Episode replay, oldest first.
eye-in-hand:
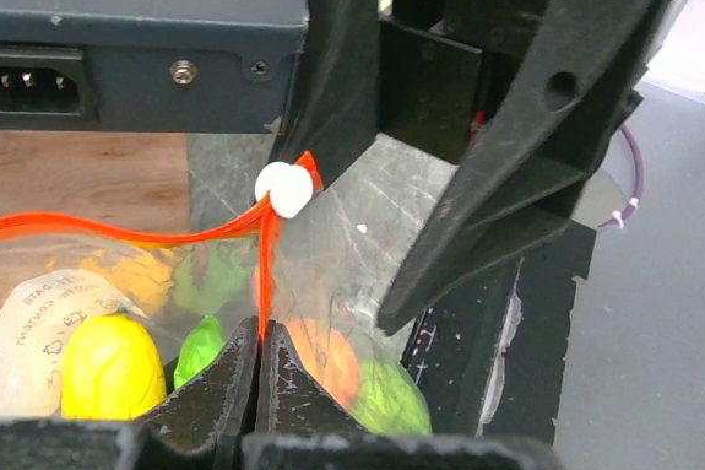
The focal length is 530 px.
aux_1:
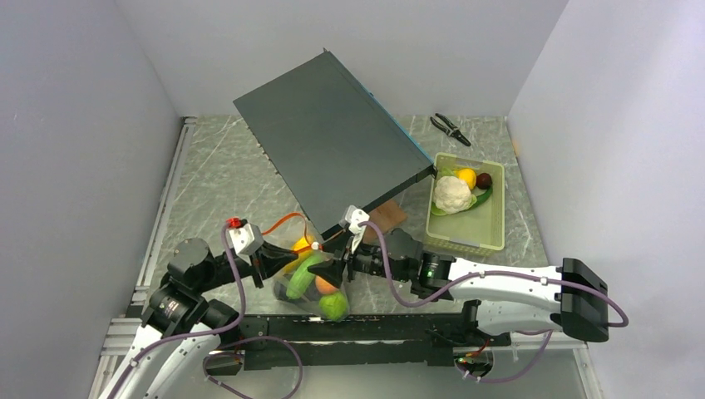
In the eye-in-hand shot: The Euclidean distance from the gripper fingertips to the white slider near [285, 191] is 4.9 cm.
